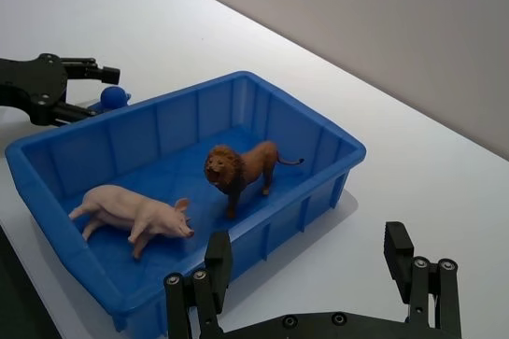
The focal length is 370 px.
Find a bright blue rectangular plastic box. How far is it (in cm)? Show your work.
Position in the image: (148, 147)
Opposite edges: (136, 103), (256, 262)
Apparent size = sqrt((256 - 136)^2 + (262 - 103)^2) = 199 px
True size: about 17.9 cm
Depth = focal length * true size / apparent size = 370 * 17.9 / 199 = 33.3 cm
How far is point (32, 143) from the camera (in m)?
0.28
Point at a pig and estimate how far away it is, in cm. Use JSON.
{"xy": [119, 207], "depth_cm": 28.9}
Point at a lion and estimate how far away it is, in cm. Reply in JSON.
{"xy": [229, 170], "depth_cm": 30.0}
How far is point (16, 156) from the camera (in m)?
0.27
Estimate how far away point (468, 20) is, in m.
0.47
